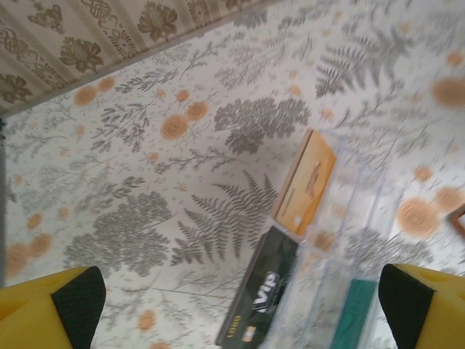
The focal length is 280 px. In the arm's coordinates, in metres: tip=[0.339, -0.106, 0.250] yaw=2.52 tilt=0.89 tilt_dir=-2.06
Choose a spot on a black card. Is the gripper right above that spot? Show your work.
Black card: at (261, 294)
Where the gripper would land: (270, 291)
Gap right in the image ≈ -0.006 m
Gap up in the image ≈ -0.002 m
Image right, in the arm's axes = (cos(yaw), sin(yaw)) = (cos(2.52), sin(2.52)) = (-0.813, 0.582)
Image up, in the arm's axes = (-sin(yaw), cos(yaw)) = (-0.582, -0.813)
Move = gap right * image right + gap up * image up = -0.006 * (-0.813, 0.582) + (-0.002) * (-0.582, -0.813) = (0.006, -0.002) m
New position = tip + move = (0.339, -0.106) + (0.006, -0.002) = (0.345, -0.108) m
Distance to move = sqrt(0.006^2 + (-0.002)^2) = 0.006 m
Lined up (within 0.02 m)? 0.006 < 0.02, so yes
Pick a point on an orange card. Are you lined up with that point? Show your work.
Orange card: at (309, 185)
Where the gripper would land: (270, 291)
Gap right in the image ≈ 0.039 m
Gap up in the image ≈ 0.085 m
Image right, in the arm's axes = (cos(yaw), sin(yaw)) = (cos(2.52), sin(2.52)) = (-0.813, 0.582)
Image up, in the arm's axes = (-sin(yaw), cos(yaw)) = (-0.582, -0.813)
Move = gap right * image right + gap up * image up = 0.039 * (-0.813, 0.582) + 0.085 * (-0.582, -0.813) = (-0.081, -0.046) m
New position = tip + move = (0.339, -0.106) + (-0.081, -0.046) = (0.258, -0.152) m
Distance to move = sqrt((-0.081)^2 + (-0.046)^2) = 0.093 m
Lined up (within 0.02 m)? 0.093 >= 0.02, so no
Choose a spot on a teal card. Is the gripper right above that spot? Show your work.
Teal card: at (360, 314)
Where the gripper would land: (270, 291)
Gap right in the image ≈ 0.079 m
Gap up in the image ≈ -0.020 m
Image right, in the arm's axes = (cos(yaw), sin(yaw)) = (cos(2.52), sin(2.52)) = (-0.813, 0.582)
Image up, in the arm's axes = (-sin(yaw), cos(yaw)) = (-0.582, -0.813)
Move = gap right * image right + gap up * image up = 0.079 * (-0.813, 0.582) + (-0.020) * (-0.582, -0.813) = (-0.053, 0.062) m
New position = tip + move = (0.339, -0.106) + (-0.053, 0.062) = (0.286, -0.044) m
Distance to move = sqrt((-0.053)^2 + 0.062^2) = 0.082 m
Lined up (within 0.02 m)? 0.082 >= 0.02, so no
